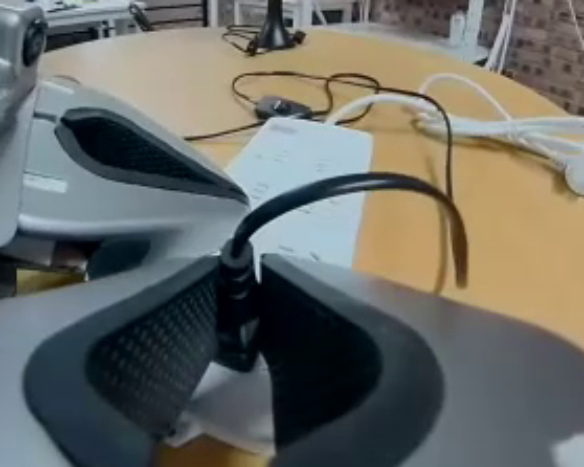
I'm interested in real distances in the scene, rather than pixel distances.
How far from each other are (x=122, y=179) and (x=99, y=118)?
0.04 meters

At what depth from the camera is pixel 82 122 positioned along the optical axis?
103mm

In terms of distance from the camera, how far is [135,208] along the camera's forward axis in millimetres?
97

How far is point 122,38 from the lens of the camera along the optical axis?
1.863 ft

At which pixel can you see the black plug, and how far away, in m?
(237,302), 0.113 m

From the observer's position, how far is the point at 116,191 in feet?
0.31

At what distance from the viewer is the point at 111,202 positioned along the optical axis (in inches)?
3.59

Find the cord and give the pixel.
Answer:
[384,183]

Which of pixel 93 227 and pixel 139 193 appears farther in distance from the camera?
pixel 139 193

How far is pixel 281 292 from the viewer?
103 mm

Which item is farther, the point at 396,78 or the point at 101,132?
the point at 396,78

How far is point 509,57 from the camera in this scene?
1.26m

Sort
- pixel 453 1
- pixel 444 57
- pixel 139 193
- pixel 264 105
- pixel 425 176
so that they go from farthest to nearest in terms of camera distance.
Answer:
pixel 453 1 → pixel 444 57 → pixel 264 105 → pixel 425 176 → pixel 139 193

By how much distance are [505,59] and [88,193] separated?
72.26 inches

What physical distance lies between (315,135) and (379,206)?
7.1 centimetres

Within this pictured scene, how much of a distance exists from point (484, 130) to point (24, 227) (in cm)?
34.7

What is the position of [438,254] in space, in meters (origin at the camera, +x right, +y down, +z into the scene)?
(0.088, 0.016, 0.194)

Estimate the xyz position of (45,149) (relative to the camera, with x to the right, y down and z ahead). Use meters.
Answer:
(-0.078, -0.020, 0.081)

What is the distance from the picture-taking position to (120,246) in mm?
97
